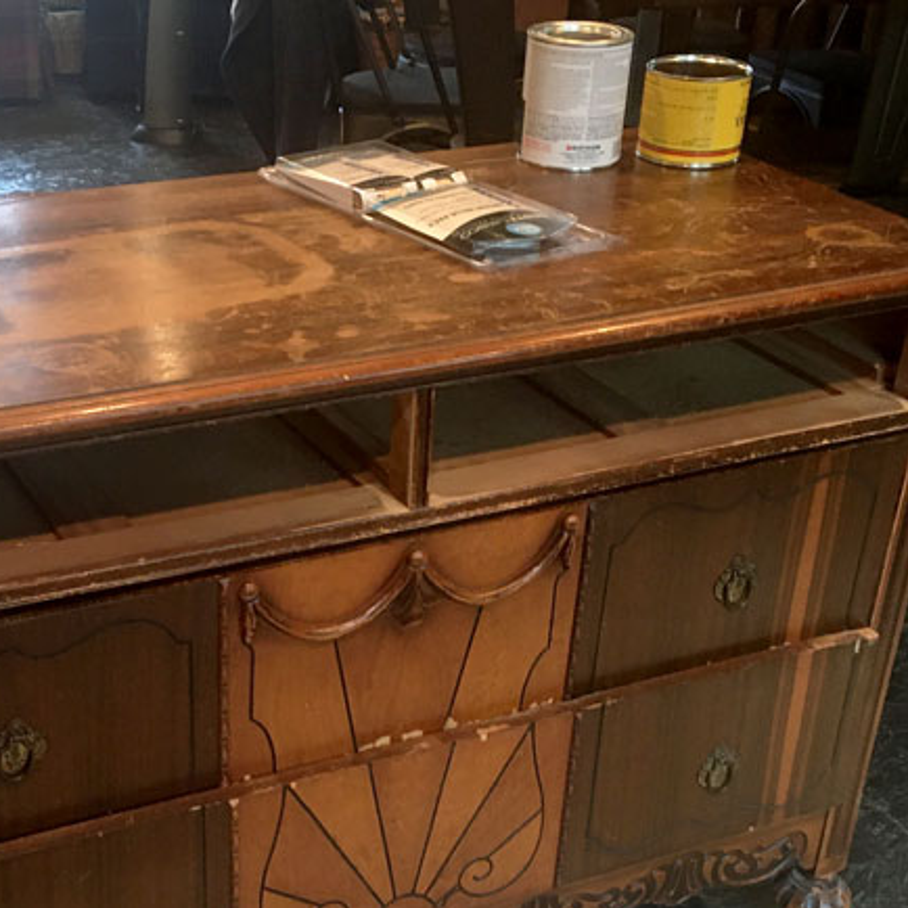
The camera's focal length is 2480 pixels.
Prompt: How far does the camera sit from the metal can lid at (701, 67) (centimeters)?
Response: ~229 centimeters

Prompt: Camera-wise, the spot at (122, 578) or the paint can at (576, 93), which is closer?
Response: the spot at (122, 578)

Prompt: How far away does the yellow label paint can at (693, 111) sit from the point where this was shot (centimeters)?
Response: ~230 centimeters

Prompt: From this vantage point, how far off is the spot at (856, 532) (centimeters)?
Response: ~224 centimeters

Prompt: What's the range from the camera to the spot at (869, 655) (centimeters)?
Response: ~232 centimeters

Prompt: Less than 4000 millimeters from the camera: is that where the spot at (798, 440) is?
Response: yes

